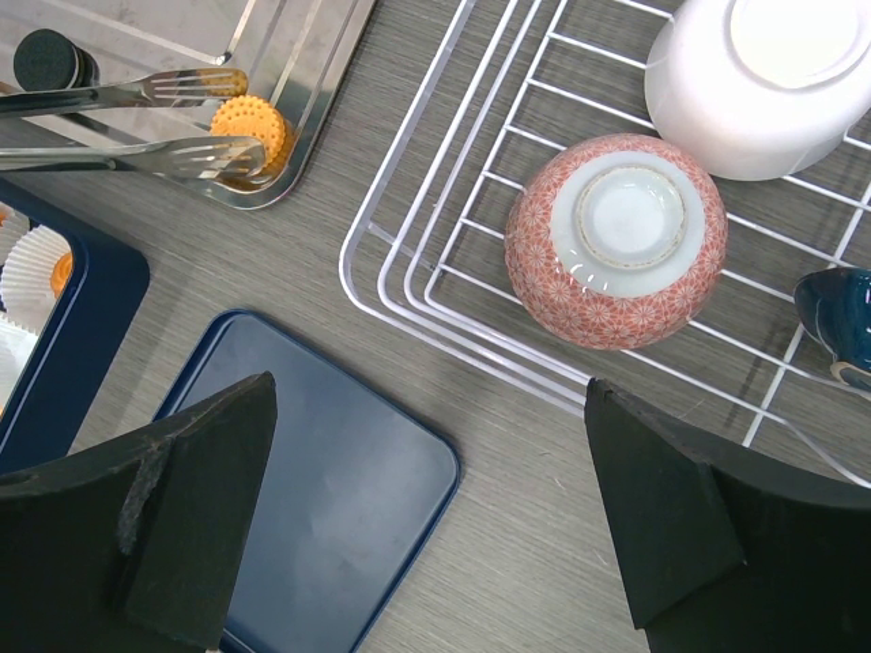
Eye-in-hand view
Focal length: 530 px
Question: Rotating the picture 90 degrees counterclockwise, which would sit farther right, the orange cookie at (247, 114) or the blue lid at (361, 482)?
Answer: The blue lid.

Question: To nudge the orange cookie with the gripper, which way should the gripper head, left or right, from the camera's view?
Answer: Left.

Question: If you were aiming the camera, would you swing it right or left to put the orange cookie dead centre?
Answer: Left.

Question: Starting from the middle of the photo, should the arm slide right or left to avoid the red patterned bowl at (615, 234)?
Answer: Left.

